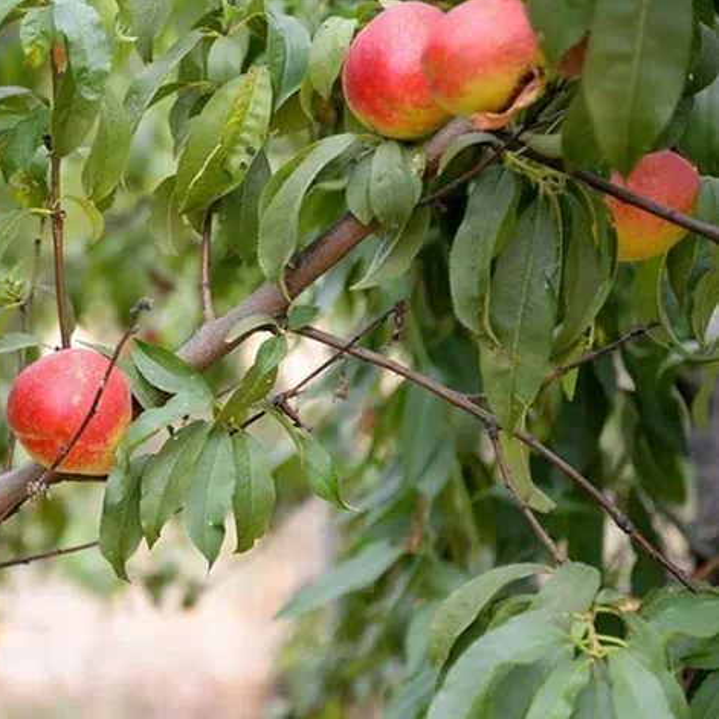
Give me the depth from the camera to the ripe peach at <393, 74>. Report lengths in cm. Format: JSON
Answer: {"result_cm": 112.9}
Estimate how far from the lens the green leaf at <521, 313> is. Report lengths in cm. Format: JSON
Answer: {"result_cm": 113.6}
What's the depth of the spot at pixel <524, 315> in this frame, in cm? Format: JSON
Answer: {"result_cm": 113.6}
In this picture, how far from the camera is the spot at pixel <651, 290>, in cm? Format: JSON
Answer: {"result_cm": 127.1}
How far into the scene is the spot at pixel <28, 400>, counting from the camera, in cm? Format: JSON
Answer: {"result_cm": 117.7}
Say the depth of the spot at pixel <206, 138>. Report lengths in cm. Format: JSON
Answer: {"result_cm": 118.0}
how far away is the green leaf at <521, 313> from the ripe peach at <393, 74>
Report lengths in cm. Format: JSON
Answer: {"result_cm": 13.6}
